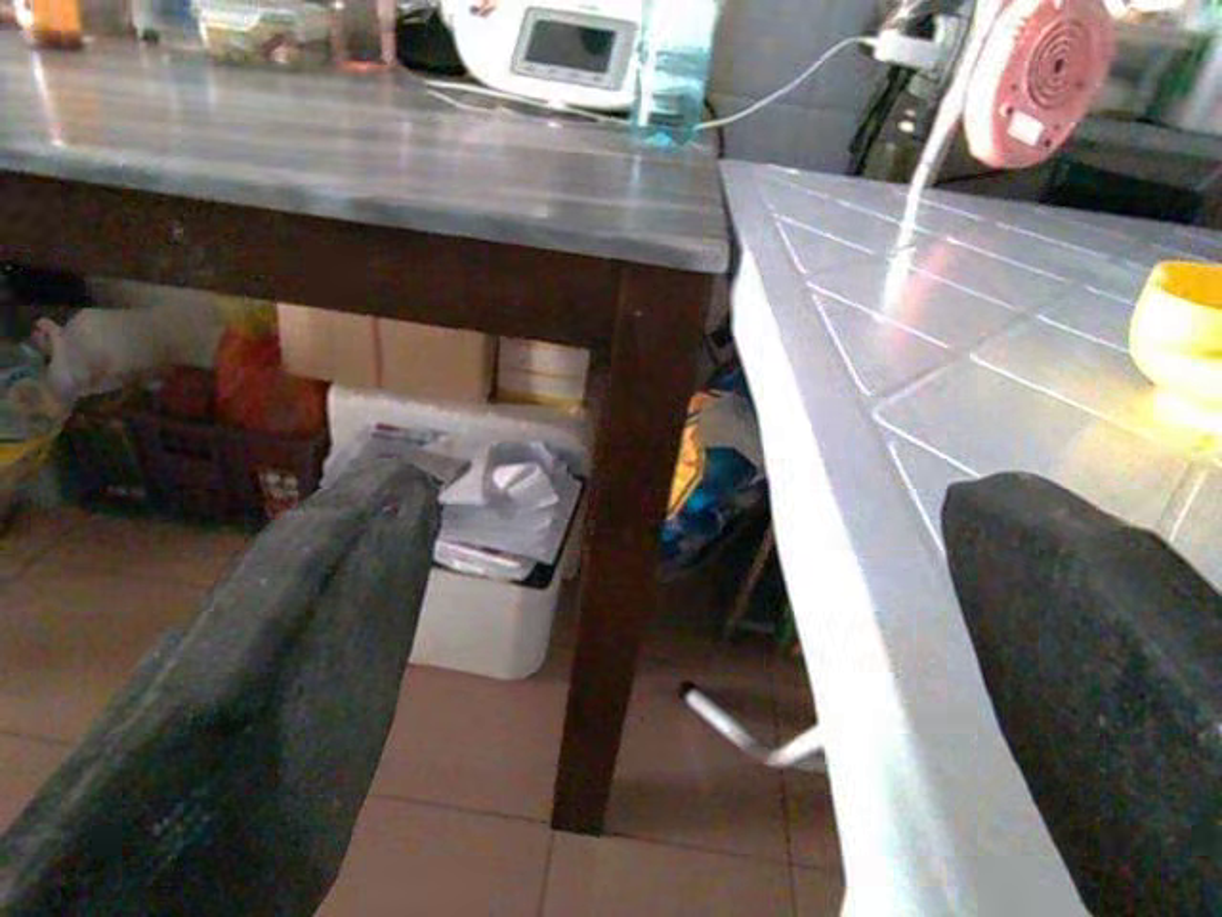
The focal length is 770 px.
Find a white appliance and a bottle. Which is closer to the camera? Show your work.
White appliance: pixel (562, 52), depth ≈ 81.8 cm
Bottle: pixel (676, 37), depth ≈ 71.6 cm
Comparison: 71.6 < 81.8
Closer: bottle
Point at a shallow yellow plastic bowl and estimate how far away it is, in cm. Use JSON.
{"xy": [1177, 319], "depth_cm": 30.0}
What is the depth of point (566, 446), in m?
1.08
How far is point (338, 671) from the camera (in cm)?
7.2
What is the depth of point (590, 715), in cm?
77.7
